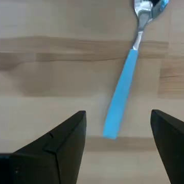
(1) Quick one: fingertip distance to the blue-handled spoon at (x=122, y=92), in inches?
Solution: 2.2
